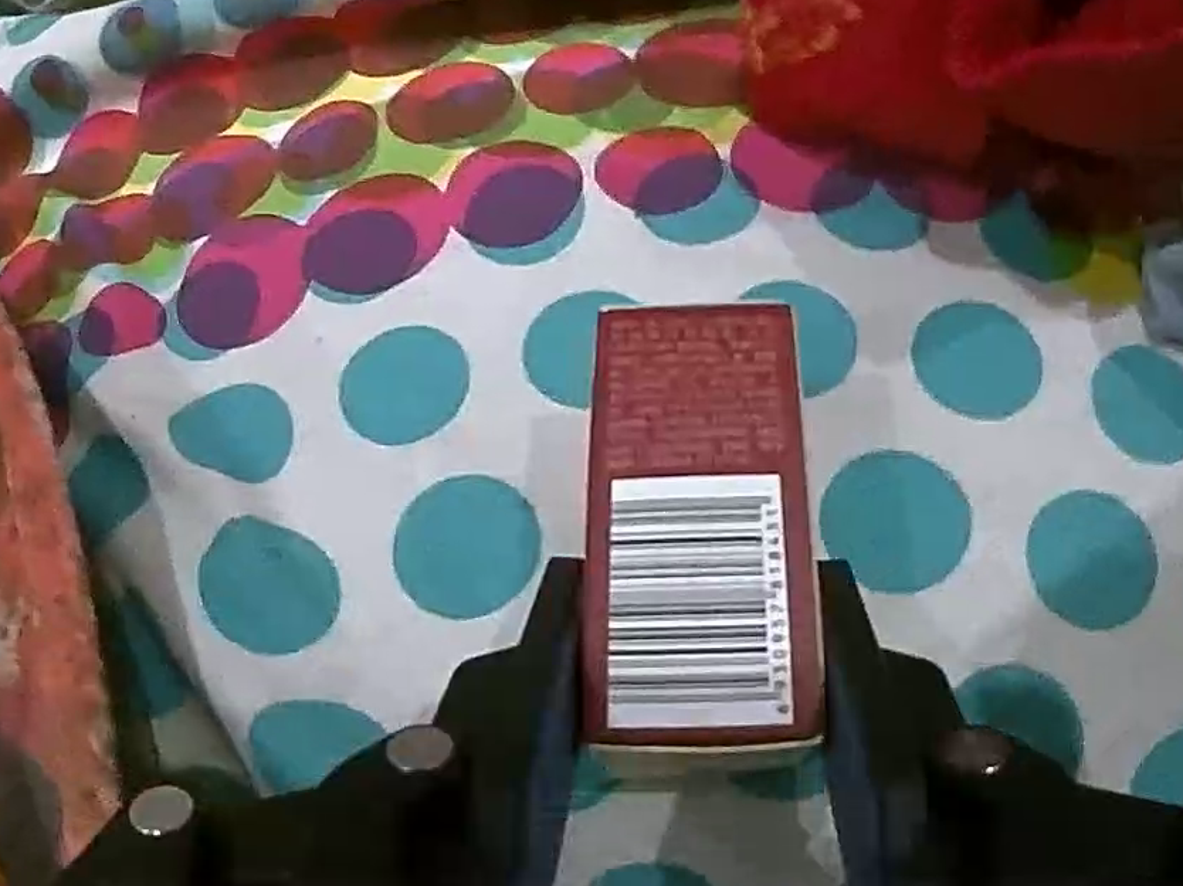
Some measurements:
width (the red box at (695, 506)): 3 cm
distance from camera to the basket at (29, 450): 10 cm
